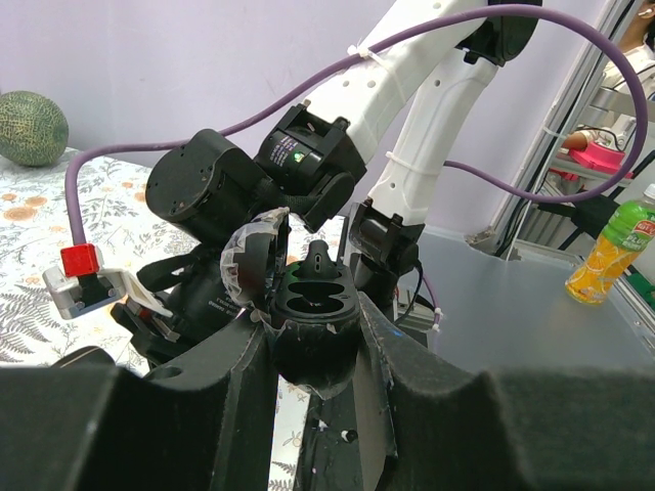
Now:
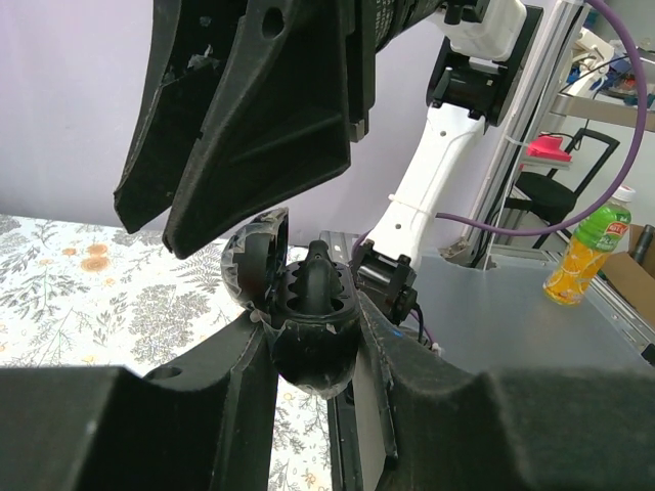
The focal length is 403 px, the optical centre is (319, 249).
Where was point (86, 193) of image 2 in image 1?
[149, 141]
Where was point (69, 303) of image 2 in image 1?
[119, 222]
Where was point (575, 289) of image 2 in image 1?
[597, 288]
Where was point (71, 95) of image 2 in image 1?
[148, 51]
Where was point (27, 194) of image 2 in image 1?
[101, 136]
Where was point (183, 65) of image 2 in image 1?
moved
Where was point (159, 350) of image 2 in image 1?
hidden
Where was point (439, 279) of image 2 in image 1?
[458, 260]
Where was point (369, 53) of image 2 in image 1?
moved
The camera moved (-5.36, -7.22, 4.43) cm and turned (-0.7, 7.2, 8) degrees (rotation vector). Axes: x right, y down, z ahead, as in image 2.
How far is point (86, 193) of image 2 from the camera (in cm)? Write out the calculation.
Same point in image 1: (149, 141)
Lens distortion: small
Corrected for the turn = (149, 141) rotated by (0.7, -7.2, -8) degrees = (70, 158)
Shift in y = 158 - 193 = -35 px
Pixels from centre = 158 - 249 = -91 px
Depth = (focal length * move down - pixels from centre * move ahead) / shift = (403 * (-7.22) - (-91) * 4.43) / (-35) = (-2909.66 - (-403.13)) / (-35) = -2506.53 / (-35) = 71.6 cm
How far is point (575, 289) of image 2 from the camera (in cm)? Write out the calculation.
Same point in image 1: (597, 288)
Lens distortion: small
Corrected for the turn = (597, 288) rotated by (0.7, -7.2, -8) degrees = (530, 248)
Shift in x = 530 - 575 = -45 px
Pixels from centre = 530 - 319 = 211 px
Depth = (focal length * move right - pixels from centre * move ahead) / shift = (403 * (-5.36) - 211 * 4.43) / (-45) = (-2160.08 - 934.73) / (-45) = -3094.81 / (-45) = 68.8 cm
